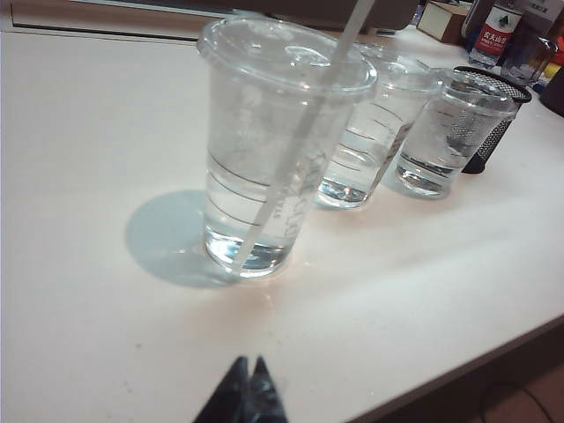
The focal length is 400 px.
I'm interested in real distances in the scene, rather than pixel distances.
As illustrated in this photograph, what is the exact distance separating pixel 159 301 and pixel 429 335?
7.17 inches

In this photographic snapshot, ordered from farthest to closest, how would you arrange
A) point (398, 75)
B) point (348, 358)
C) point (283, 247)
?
point (398, 75)
point (283, 247)
point (348, 358)

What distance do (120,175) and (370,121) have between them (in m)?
0.206

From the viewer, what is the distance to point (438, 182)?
1.354 ft

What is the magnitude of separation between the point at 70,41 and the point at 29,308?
410 mm

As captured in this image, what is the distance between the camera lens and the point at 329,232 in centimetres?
33.8

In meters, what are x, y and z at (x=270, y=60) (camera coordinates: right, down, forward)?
(-0.009, -0.077, 0.202)

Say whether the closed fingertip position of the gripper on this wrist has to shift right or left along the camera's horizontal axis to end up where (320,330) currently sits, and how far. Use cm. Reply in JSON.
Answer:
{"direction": "right", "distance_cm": 2.9}

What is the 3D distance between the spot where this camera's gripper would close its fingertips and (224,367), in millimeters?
140

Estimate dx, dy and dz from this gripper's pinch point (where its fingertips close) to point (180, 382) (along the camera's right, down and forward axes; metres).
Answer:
(-0.048, 0.051, 0.117)

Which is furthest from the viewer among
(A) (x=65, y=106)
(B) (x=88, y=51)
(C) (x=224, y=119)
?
(B) (x=88, y=51)

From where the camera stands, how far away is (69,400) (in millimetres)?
192

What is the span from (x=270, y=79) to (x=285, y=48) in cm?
3.7

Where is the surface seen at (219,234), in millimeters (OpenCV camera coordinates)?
(-47, 15, 270)

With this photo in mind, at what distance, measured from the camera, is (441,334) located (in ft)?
0.923

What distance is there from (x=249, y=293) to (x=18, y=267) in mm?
140

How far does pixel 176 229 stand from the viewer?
297mm

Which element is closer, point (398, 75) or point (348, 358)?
point (348, 358)

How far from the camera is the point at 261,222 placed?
0.260 meters

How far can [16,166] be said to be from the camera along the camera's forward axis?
1.008ft

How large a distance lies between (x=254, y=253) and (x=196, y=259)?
1.63 inches

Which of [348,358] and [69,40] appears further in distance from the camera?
[69,40]

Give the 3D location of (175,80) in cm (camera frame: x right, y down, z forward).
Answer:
(-13.9, -16.2, 49.1)

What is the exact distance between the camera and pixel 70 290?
0.779 ft

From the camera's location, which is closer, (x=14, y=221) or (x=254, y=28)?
(x=254, y=28)

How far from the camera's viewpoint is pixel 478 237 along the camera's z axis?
15.21 inches

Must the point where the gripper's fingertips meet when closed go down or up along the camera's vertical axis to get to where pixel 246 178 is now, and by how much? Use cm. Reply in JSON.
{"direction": "up", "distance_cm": 5.8}
